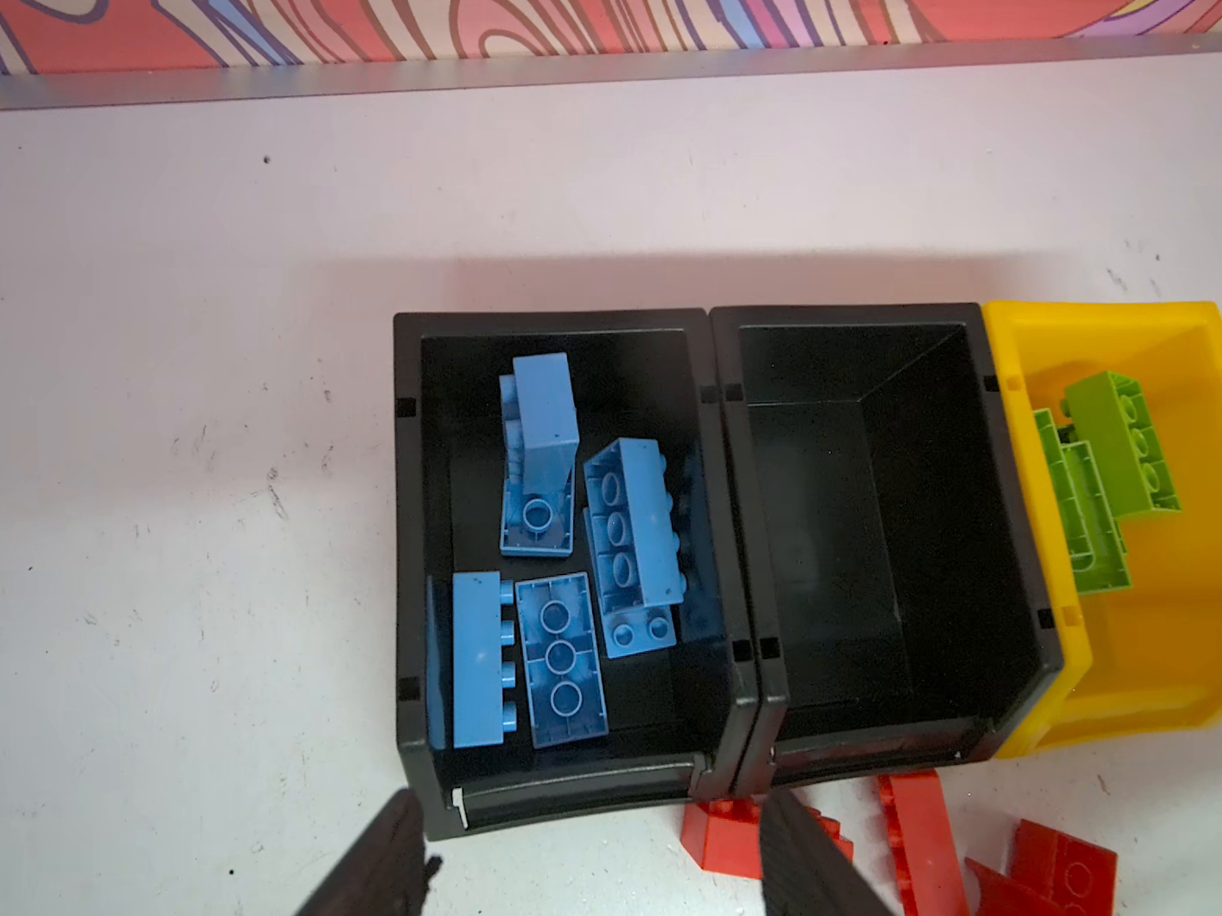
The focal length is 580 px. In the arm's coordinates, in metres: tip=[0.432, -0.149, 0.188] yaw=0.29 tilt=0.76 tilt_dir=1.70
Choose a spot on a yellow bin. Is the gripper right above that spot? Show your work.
Yellow bin: pixel (1209, 528)
Spot straight below the gripper: (536, 736)
Gap right in the picture ≈ 0.318 m
Gap up in the picture ≈ 0.084 m
Picture right, in the arm's axes = (cos(yaw), sin(yaw)) = (cos(0.29), sin(0.29)) = (0.958, 0.286)
Picture up, in the arm's axes = (-sin(yaw), cos(yaw)) = (-0.286, 0.958)
Move = gap right · picture right + gap up · picture up = 0.318 · (0.958, 0.286) + 0.084 · (-0.286, 0.958) = (0.281, 0.171) m
New position = tip + move = (0.432, -0.149) + (0.281, 0.171) = (0.713, 0.022) m
Length of the move = √(0.281² + 0.171²) = 0.329 m
Lined up (within 0.02 m)? 0.329 ≥ 0.02, so no
